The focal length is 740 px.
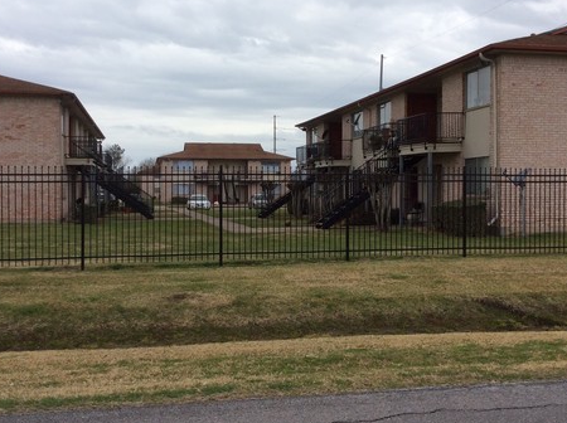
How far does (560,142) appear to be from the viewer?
21.8 metres

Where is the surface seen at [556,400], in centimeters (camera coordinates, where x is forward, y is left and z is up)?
(572, -214, -149)

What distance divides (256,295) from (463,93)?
51.4ft

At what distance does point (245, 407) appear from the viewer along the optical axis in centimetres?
571

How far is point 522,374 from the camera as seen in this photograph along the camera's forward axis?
664 centimetres

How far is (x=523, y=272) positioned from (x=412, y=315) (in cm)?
357

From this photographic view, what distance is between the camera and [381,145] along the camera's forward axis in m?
28.9

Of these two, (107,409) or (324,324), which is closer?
(107,409)

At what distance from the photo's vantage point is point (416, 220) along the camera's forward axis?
1001 inches

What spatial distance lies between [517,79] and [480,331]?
13.5 meters

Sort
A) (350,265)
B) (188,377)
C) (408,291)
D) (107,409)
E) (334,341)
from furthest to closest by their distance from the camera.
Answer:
(350,265)
(408,291)
(334,341)
(188,377)
(107,409)

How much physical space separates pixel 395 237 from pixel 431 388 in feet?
47.5

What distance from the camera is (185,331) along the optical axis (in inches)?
377

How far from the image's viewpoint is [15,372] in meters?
7.13

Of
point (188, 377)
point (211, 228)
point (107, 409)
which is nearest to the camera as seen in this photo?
point (107, 409)

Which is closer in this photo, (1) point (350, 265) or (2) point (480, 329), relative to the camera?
(2) point (480, 329)

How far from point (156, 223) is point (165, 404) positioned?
928 inches

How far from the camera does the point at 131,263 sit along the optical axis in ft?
45.5

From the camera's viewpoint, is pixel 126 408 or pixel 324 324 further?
pixel 324 324

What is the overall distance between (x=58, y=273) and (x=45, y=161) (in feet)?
59.1

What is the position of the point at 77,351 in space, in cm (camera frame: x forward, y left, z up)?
(839, 232, -158)

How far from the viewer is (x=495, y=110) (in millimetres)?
21578

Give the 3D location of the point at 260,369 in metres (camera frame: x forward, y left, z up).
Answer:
(7.05, 0.22, -1.51)
